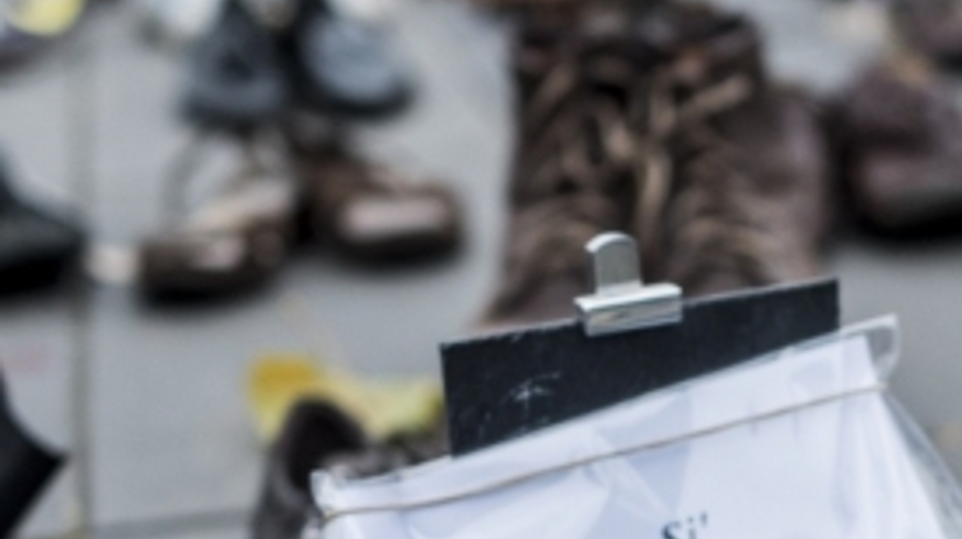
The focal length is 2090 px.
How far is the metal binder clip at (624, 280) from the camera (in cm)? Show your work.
Edges: (575, 300), (682, 300)
Physical span ≈ 9.9 cm
Apparent span = 682 - 575 = 107 px
Depth = focal length × physical span / apparent span = 2090 × 9.9 / 107 = 193.4 cm
